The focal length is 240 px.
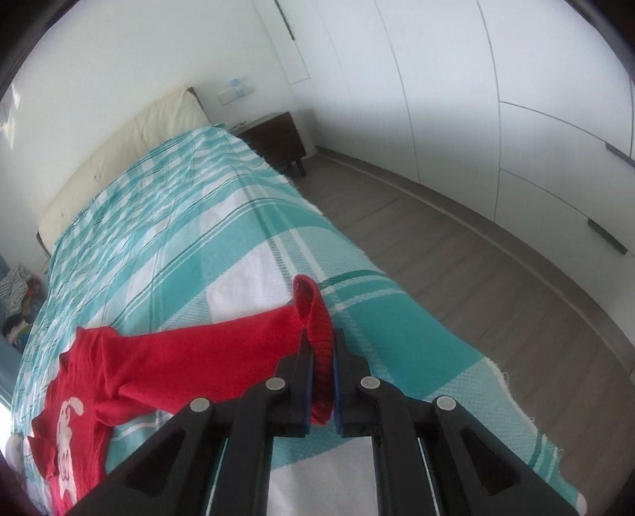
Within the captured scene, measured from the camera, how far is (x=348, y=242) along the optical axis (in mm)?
222

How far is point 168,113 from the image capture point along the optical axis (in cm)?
105.3

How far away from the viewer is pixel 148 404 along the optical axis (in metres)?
0.146

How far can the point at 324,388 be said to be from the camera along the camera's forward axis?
91mm

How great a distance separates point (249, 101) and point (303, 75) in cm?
44.4

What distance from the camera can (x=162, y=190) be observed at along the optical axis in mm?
807

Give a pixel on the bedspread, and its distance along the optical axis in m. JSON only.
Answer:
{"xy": [179, 238], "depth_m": 0.324}

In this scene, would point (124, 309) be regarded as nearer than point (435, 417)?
No

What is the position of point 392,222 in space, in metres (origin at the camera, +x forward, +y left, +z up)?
(0.983, -0.301, 0.214)

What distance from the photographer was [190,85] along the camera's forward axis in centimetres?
111.9

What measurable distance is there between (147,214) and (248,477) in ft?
2.859

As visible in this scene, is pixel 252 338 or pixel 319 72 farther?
pixel 319 72

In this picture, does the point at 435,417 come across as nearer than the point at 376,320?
Yes

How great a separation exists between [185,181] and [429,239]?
0.893m

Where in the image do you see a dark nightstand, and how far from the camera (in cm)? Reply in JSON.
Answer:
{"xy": [278, 139], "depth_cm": 132.0}

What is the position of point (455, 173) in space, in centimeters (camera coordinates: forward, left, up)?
(74.5, -49.1, 36.6)

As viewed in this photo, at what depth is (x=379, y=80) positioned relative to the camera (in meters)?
0.747

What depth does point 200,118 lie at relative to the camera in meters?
1.172

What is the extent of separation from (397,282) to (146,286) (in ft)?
2.317
